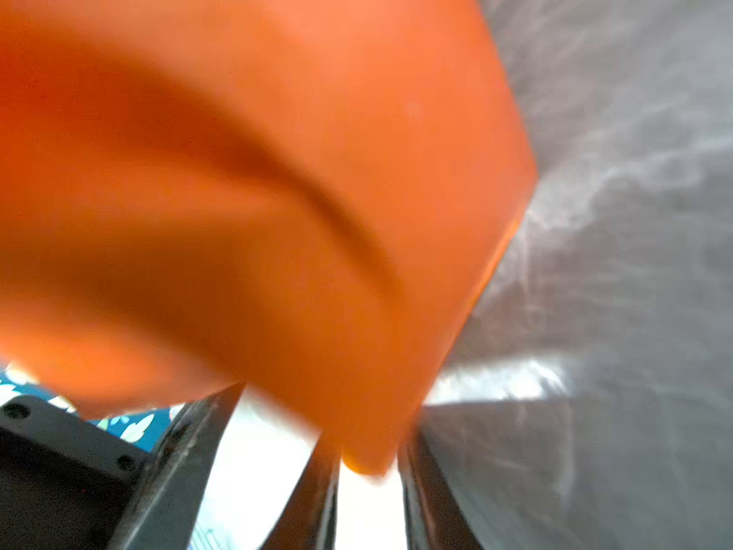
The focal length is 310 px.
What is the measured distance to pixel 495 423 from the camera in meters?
0.073

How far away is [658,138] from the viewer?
0.043m

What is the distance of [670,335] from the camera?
0.046m

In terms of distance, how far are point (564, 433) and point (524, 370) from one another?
0.042 feet

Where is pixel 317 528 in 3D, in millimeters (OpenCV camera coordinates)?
(-10, 47, 62)

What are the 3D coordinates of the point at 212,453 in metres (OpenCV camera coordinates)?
(-0.049, 0.053, 0.099)

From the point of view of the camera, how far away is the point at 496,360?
0.230ft

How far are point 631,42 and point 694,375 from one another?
4.7 centimetres

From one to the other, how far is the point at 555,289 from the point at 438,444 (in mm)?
53

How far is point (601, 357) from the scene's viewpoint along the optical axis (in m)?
0.054

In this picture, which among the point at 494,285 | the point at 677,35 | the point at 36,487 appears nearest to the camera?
the point at 677,35

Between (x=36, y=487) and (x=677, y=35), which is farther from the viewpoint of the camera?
(x=36, y=487)

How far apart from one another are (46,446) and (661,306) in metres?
0.191

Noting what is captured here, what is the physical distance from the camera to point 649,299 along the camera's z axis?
0.047 meters

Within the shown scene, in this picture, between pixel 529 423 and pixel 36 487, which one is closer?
pixel 529 423

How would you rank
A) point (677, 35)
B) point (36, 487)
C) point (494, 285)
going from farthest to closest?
point (36, 487), point (494, 285), point (677, 35)

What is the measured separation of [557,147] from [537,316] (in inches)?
1.16

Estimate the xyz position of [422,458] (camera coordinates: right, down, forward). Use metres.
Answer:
(0.014, 0.042, 0.076)

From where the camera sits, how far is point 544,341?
0.198 feet

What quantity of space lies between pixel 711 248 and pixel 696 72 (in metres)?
0.022

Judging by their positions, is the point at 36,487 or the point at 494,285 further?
the point at 36,487

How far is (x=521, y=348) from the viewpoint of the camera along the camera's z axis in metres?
0.065

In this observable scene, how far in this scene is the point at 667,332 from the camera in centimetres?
4.7
